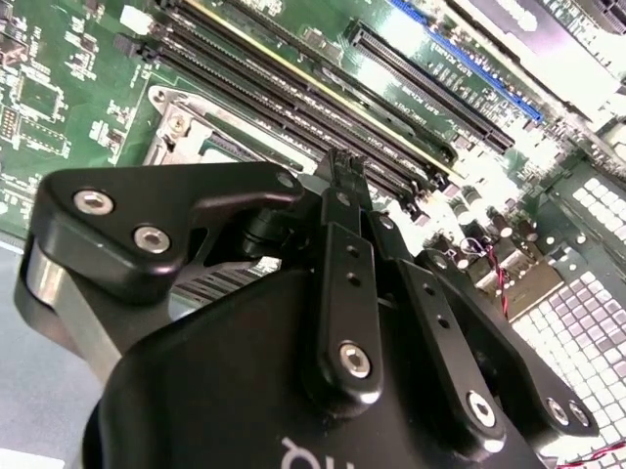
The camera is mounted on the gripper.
I need to know: is point (281, 291) over 0.1 m from the camera?
Answer: no
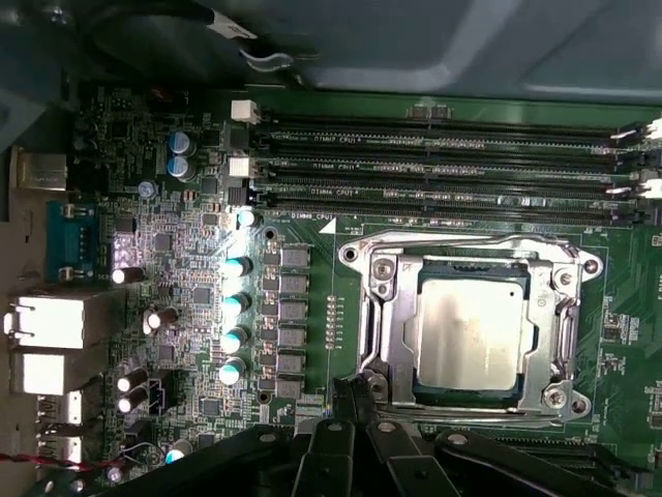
I need to know: is point (442, 322) over 0.09 m from the camera?
Answer: yes
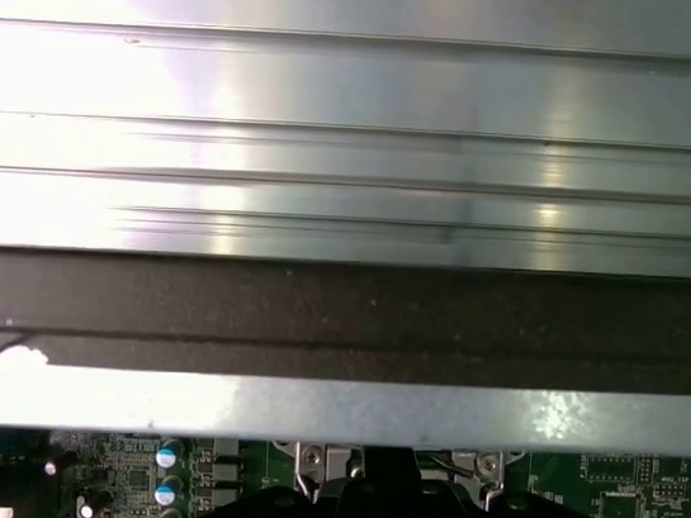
I need to know: is point (672, 113) over 0.6 m from the camera?
Answer: no
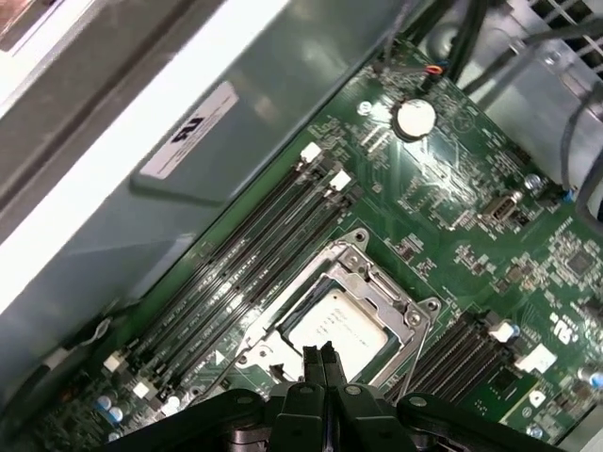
I need to know: is point (141, 373) over 0.1 m from the camera?
Answer: yes
